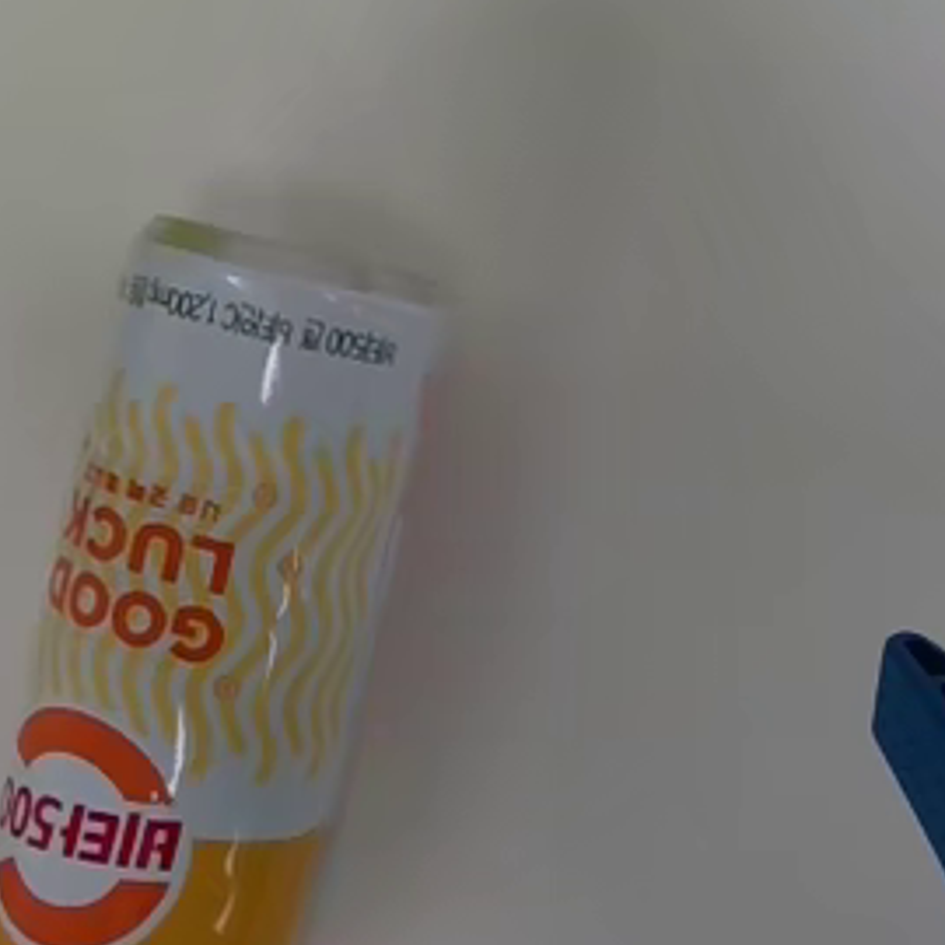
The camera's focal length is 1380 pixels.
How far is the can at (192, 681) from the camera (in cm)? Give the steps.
Real span ≈ 5.0 cm
Opposite edges: (37, 646), (354, 718)
Span in pixels = sqrt((354 - 37)^2 + (718 - 646)^2) = 325 px
Distance = focal length * real span / span in pixels = 1380 * 5.0 / 325 = 21.2 cm
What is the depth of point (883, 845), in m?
0.213
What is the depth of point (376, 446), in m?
0.207
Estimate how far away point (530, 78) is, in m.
0.240
